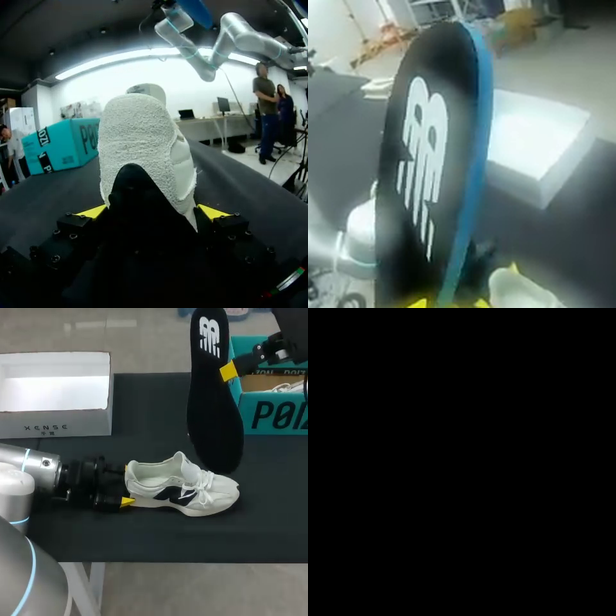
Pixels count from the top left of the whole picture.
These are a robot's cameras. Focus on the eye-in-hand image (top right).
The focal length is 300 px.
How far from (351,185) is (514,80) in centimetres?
224.3

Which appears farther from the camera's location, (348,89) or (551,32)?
(551,32)

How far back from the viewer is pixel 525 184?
673mm

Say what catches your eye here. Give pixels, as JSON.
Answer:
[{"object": "insole", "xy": [432, 167]}]

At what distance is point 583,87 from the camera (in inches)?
96.10

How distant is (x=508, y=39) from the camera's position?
3.27m

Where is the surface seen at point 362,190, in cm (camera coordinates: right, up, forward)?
(-32.8, -11.7, 95.8)

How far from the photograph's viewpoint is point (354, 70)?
4.64 metres

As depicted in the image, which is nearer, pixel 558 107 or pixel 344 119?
pixel 558 107

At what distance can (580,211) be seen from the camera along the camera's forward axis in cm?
65.0

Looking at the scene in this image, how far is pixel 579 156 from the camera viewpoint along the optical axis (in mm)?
748

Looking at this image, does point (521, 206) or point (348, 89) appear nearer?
point (521, 206)

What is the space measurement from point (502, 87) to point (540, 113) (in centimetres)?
208.4

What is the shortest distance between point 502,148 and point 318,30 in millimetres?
4354

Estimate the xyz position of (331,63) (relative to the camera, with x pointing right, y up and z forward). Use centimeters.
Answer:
(-202.2, 148.9, 432.4)

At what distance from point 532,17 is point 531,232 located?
329.7 cm

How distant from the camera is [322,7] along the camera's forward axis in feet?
12.69

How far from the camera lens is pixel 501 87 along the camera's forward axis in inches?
111.33
